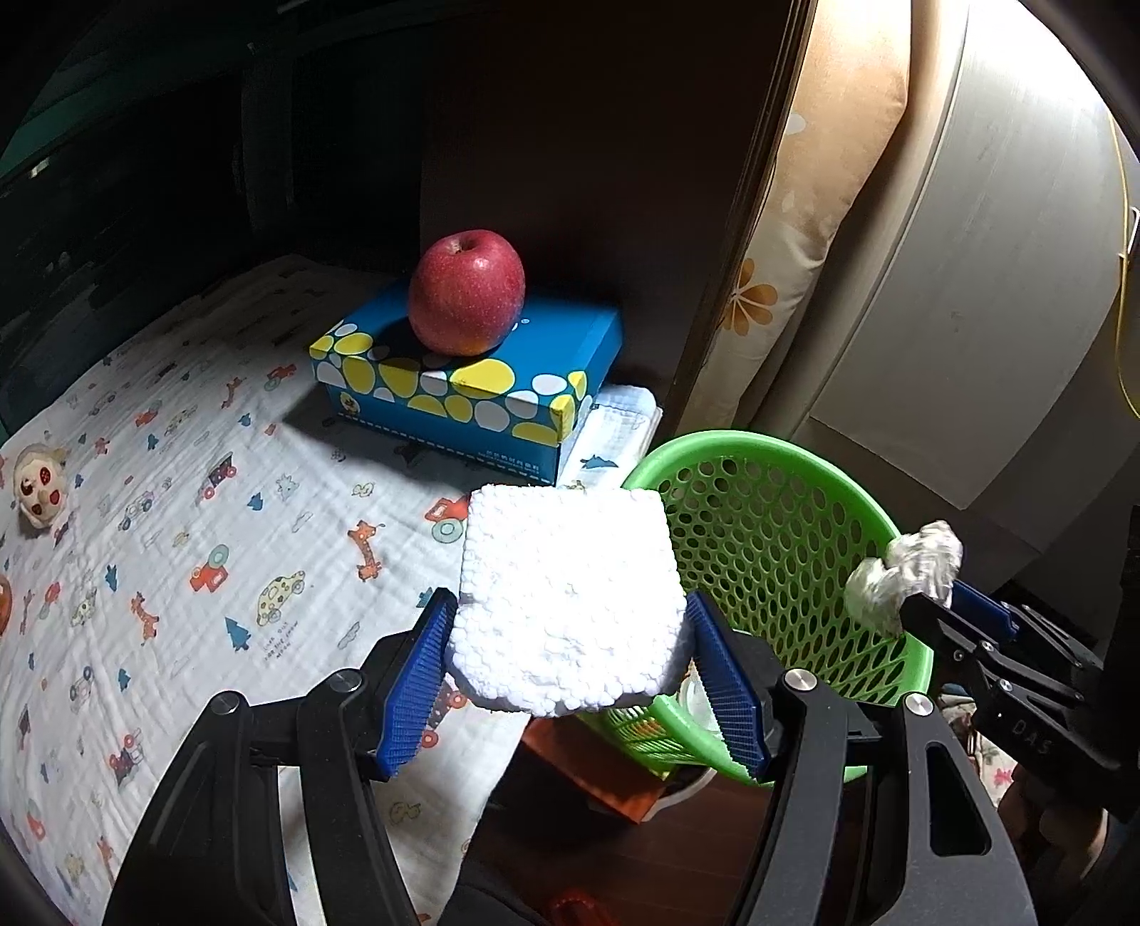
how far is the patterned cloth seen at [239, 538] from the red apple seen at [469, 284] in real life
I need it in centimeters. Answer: 26.1cm
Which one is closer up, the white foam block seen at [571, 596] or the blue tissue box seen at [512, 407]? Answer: the white foam block
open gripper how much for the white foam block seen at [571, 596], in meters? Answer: 0.059m
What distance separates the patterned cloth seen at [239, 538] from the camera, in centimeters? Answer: 27.4cm
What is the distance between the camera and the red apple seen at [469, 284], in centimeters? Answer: 25.1cm
